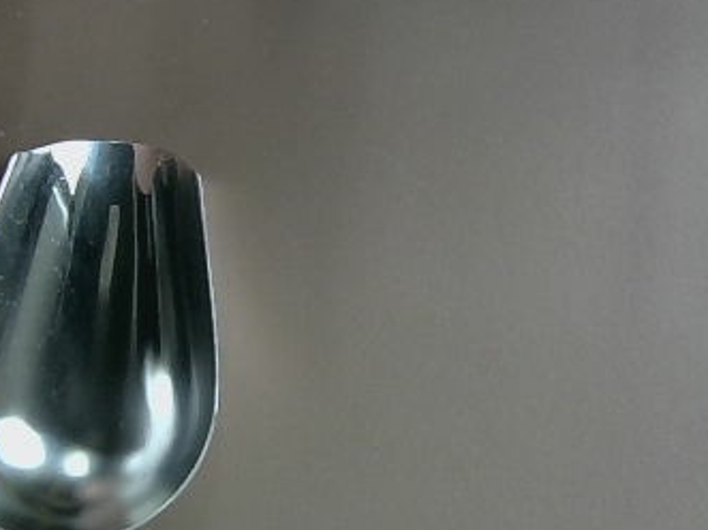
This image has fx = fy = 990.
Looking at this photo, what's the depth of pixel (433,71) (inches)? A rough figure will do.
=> Roughly 15 in.
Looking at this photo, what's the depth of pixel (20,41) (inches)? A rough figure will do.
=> Roughly 15 in.
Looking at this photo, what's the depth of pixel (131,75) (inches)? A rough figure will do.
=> Roughly 15 in.
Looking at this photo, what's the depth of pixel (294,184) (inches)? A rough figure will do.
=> Roughly 15 in.
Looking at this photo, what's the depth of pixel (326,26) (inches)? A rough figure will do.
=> Roughly 15 in.
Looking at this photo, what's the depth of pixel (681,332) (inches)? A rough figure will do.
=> Roughly 15 in.
